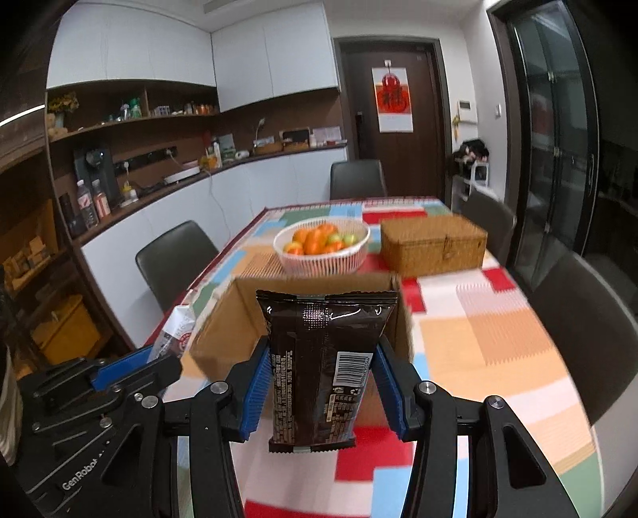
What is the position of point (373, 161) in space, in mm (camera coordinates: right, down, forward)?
(360, -801, 1593)

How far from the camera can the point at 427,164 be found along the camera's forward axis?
2114mm

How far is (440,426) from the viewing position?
58 mm

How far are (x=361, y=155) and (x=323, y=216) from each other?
152.9 centimetres

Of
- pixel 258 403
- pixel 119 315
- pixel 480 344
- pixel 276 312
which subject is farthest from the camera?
pixel 119 315

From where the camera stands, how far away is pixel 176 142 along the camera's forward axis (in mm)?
1545

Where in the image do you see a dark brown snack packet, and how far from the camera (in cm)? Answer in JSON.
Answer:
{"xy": [323, 351], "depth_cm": 11.0}

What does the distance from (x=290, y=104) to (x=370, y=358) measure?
2325mm

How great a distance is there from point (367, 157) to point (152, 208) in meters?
1.930

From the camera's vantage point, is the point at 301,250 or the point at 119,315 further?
the point at 119,315

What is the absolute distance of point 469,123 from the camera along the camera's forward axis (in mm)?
1642

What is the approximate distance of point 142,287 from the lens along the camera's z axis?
3.081 feet

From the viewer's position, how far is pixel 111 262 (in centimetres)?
75.4

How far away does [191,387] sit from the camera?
1.162ft

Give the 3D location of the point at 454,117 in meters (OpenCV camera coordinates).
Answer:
(1.194, -1.425, 1.650)

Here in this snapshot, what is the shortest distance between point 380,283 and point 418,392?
24.3 centimetres

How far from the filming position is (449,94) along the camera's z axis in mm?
1540

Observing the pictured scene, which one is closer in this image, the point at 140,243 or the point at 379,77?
the point at 140,243
